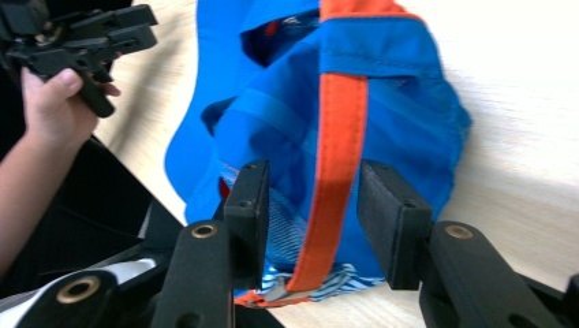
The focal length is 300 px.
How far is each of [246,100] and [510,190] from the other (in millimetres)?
123

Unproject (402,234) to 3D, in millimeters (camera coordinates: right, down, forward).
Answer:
(27, 17, 70)

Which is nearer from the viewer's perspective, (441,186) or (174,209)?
(441,186)

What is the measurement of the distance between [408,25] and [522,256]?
0.09m

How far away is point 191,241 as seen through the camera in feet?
0.22

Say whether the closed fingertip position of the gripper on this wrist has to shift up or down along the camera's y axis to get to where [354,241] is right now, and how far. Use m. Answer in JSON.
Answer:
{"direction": "down", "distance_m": 0.027}

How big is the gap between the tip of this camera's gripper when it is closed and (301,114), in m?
0.05

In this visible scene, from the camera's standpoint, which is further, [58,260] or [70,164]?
[58,260]

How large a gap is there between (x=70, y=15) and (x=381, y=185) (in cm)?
40.9

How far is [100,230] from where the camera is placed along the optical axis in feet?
1.74

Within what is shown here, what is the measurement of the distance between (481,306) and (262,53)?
20.3cm

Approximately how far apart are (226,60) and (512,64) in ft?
0.67

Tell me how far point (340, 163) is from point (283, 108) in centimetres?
6.5

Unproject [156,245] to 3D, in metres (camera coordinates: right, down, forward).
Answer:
(-0.188, 0.116, 0.418)

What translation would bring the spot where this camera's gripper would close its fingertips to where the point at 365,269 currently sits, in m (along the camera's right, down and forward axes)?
(0.024, 0.040, 0.016)

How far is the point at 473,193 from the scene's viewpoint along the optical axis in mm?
119

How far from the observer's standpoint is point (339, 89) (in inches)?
3.74

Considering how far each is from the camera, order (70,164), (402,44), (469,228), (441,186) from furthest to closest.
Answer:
(70,164) > (441,186) > (402,44) > (469,228)

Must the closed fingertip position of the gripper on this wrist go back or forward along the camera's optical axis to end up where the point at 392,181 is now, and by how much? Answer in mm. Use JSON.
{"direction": "back", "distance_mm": 30}

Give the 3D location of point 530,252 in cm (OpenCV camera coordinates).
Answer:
(8.5, 3.1, 10.4)

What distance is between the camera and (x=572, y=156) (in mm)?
101

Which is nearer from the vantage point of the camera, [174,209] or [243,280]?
[243,280]

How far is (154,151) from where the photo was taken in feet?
1.11

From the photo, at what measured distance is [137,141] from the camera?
379 mm

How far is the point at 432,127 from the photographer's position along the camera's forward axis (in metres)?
0.12

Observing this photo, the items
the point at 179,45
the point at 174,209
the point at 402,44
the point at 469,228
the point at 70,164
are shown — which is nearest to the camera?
the point at 469,228

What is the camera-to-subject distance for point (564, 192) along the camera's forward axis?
10.1cm
